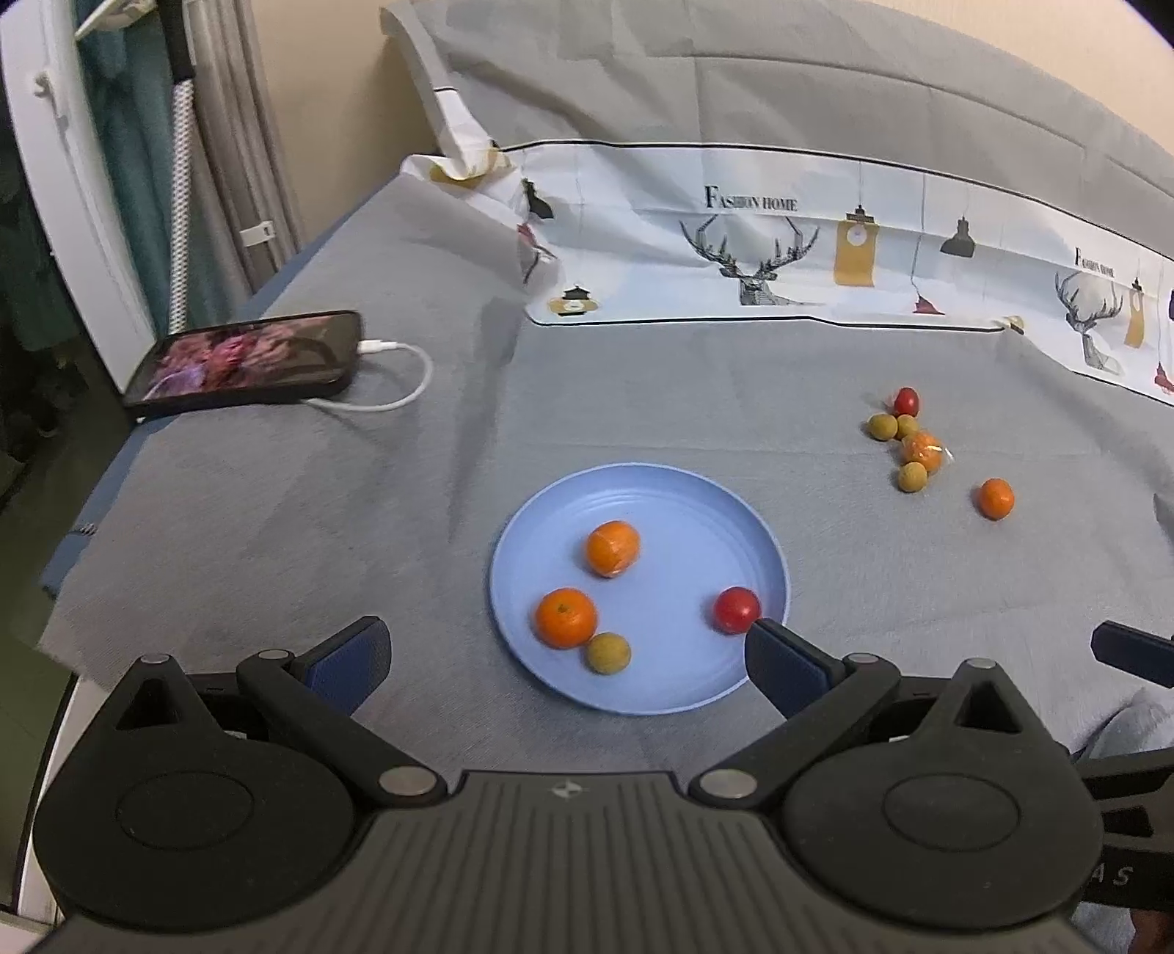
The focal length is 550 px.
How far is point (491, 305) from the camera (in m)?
0.460
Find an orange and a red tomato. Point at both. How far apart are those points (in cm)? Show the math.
Orange: at (564, 617), depth ~ 32.7 cm
Red tomato: at (735, 607), depth ~ 33.3 cm
Offset across the image ~ 10.9 cm
Depth offset = 33.3 - 32.7 = 0.6 cm
Total distance = sqrt(offset across the image**2 + depth offset**2) = sqrt(10.9**2 + 0.6**2) = 10.9 cm
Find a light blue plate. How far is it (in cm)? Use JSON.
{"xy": [703, 541], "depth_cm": 39.0}
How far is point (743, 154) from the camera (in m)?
0.565
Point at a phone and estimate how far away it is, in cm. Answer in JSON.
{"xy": [295, 356], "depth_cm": 28.7}
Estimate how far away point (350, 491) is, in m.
0.285
